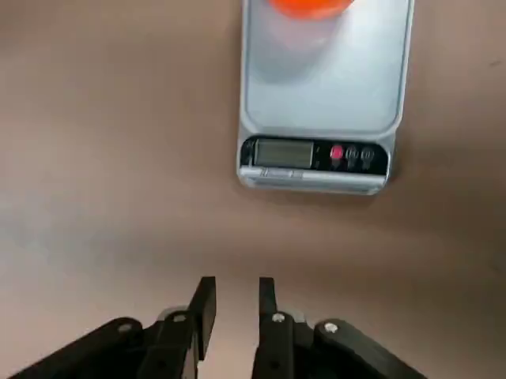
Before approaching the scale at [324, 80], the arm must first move 0.068 metres right and 0.134 metres up.
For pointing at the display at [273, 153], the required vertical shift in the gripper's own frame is up.
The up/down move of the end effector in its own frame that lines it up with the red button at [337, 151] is 0.073 metres up.
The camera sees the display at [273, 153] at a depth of 0.296 metres.
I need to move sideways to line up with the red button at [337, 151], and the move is 0.085 metres right.
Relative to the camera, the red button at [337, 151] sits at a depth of 0.291 metres.
